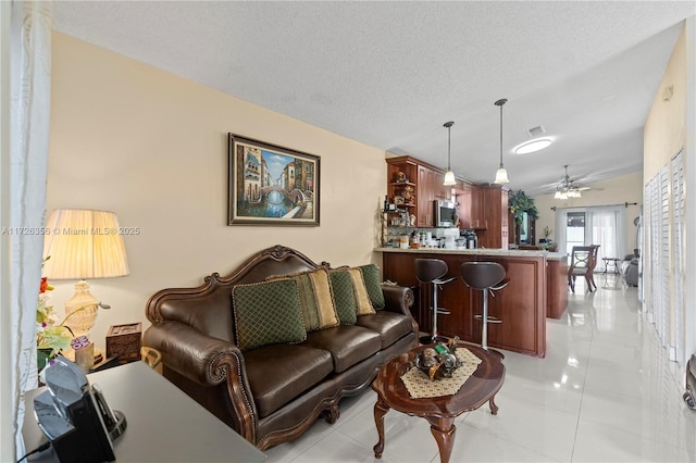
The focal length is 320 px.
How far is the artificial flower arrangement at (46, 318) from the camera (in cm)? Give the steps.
Opposite edges: (42, 276), (44, 367)
True size: about 28.7 cm
Size in pixels = sqrt((44 - 42)^2 + (367 - 276)^2) = 91 px
Depth = focal length * true size / size in pixels = 320 * 28.7 / 91 = 100.9 cm
